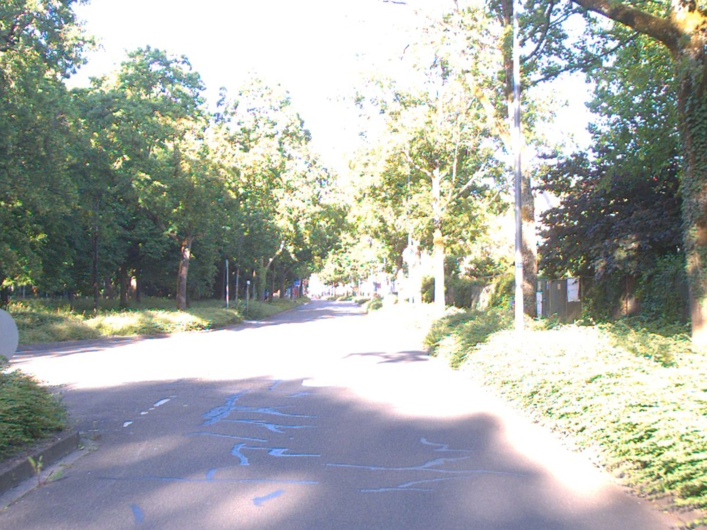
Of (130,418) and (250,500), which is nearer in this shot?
(250,500)

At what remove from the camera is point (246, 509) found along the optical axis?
22.9 feet

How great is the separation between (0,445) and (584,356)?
6.46 metres

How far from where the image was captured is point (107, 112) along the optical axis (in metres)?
44.4

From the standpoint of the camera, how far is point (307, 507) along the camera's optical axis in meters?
7.07

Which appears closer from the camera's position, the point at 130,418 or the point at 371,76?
the point at 130,418

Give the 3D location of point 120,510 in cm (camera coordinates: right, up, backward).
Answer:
(-159, -161, -688)

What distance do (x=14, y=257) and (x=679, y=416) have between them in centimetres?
3585

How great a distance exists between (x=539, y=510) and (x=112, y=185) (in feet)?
140

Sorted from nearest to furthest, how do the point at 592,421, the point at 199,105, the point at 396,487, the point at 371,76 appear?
the point at 396,487
the point at 592,421
the point at 371,76
the point at 199,105

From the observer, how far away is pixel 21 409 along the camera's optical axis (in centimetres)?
908

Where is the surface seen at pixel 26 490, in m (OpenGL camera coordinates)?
(-2.50, -1.65, -7.68)

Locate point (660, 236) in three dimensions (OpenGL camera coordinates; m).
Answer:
(8.00, 0.69, -26.56)

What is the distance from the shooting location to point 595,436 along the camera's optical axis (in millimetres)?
9878

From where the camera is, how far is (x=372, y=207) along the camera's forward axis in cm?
5617

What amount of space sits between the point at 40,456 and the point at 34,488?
82 cm

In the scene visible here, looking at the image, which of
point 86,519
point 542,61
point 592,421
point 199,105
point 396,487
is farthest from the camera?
point 199,105

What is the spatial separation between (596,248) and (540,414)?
718 inches

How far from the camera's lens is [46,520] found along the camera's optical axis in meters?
6.66

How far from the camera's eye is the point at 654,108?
25.0 metres

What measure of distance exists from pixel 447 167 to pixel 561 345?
94.4 ft

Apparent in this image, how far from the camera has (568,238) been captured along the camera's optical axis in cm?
3041

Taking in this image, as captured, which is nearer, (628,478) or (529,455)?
(628,478)
